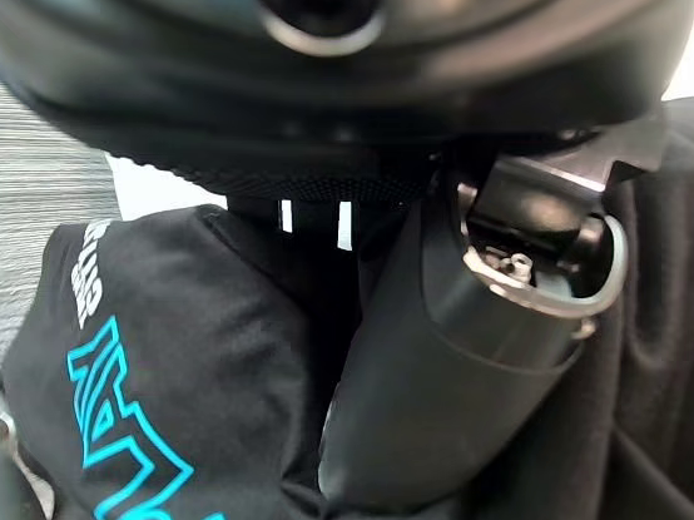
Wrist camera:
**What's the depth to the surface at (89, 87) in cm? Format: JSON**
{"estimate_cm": 5.1}

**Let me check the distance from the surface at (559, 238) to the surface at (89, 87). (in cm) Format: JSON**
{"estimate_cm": 7.0}

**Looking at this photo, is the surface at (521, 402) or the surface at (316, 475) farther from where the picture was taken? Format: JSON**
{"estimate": "surface at (316, 475)"}

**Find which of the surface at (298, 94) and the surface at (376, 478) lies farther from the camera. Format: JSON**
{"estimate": "surface at (376, 478)"}

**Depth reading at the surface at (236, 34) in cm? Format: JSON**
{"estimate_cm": 4.4}

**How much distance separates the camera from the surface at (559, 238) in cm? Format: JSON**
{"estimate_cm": 5.9}

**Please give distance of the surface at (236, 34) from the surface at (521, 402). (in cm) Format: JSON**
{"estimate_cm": 6.5}

